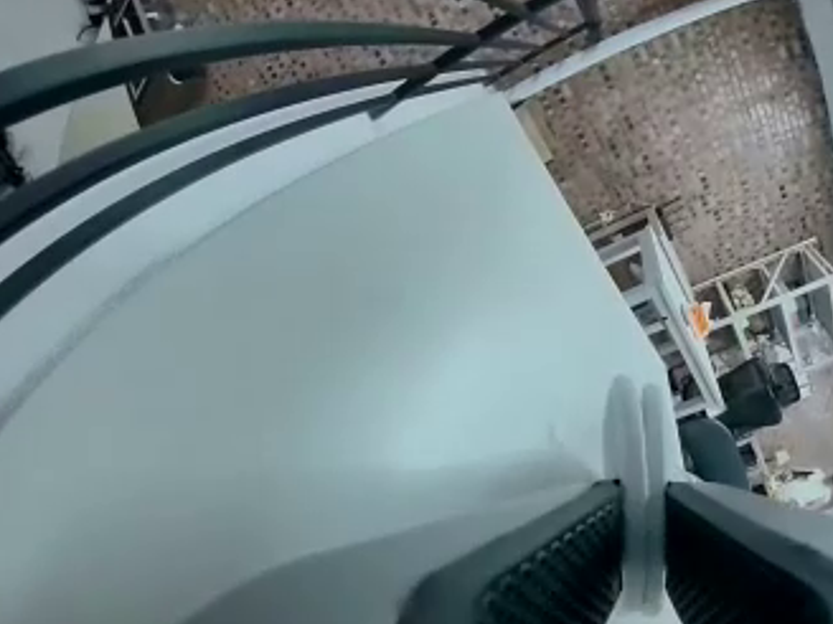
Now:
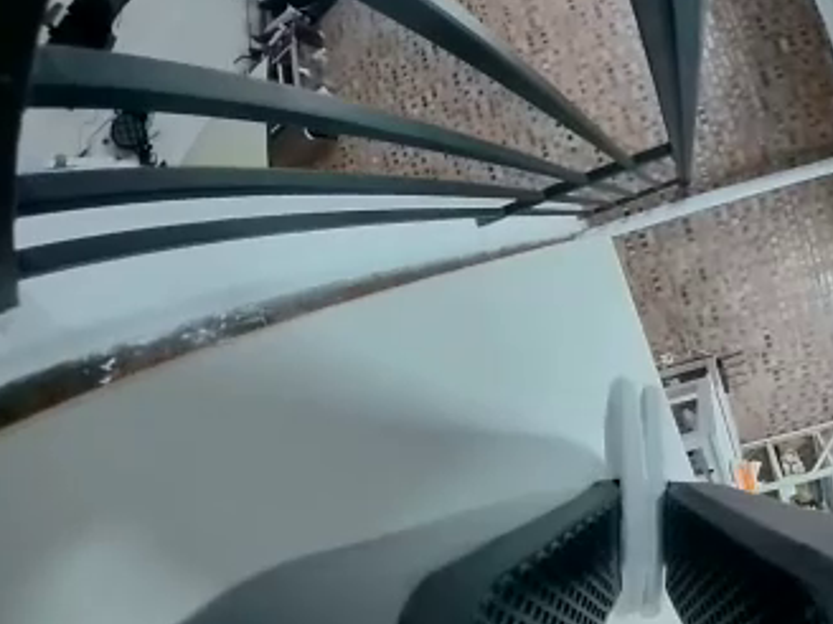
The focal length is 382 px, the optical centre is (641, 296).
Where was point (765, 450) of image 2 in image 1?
[715, 288]
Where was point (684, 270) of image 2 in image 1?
[608, 120]
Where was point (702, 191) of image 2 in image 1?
[615, 32]
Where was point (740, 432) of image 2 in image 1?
[688, 276]
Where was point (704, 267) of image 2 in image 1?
[629, 115]
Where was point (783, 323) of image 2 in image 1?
[718, 162]
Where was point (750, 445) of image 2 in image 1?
[700, 286]
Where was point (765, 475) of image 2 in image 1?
[717, 312]
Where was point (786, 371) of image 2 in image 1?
[725, 210]
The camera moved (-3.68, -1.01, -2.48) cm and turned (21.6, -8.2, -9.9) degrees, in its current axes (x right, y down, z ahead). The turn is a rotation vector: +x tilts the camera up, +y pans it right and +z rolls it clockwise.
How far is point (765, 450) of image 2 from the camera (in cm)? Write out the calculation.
In image 1: (715, 288)
Lens distortion: too large to triangulate
Depth by eye ≈ 308.6 cm
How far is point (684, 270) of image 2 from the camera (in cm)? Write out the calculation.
In image 1: (608, 120)
Lens distortion: too large to triangulate
Depth by eye ≈ 290.8 cm
